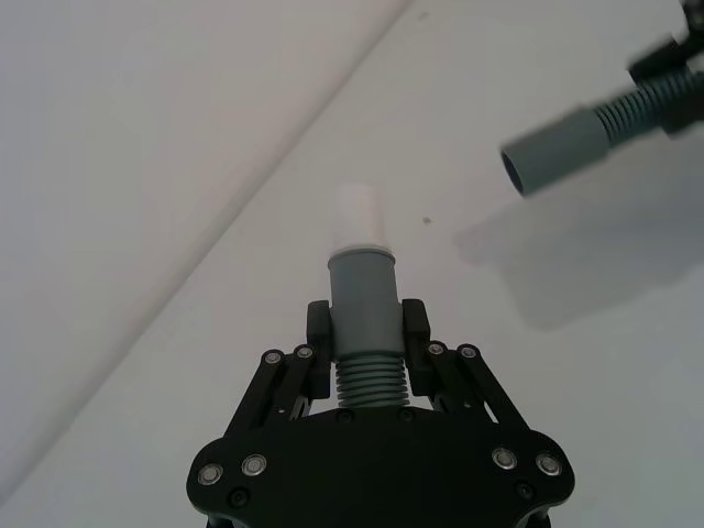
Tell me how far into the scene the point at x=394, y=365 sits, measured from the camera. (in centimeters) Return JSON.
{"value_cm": 13.7}
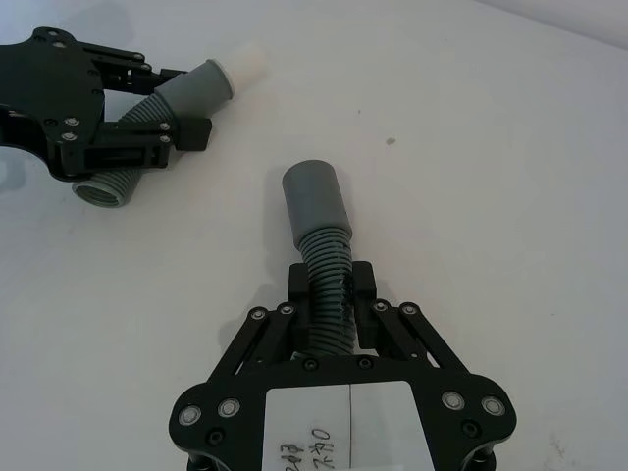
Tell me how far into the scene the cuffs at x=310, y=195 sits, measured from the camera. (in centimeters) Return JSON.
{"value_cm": 17.6}
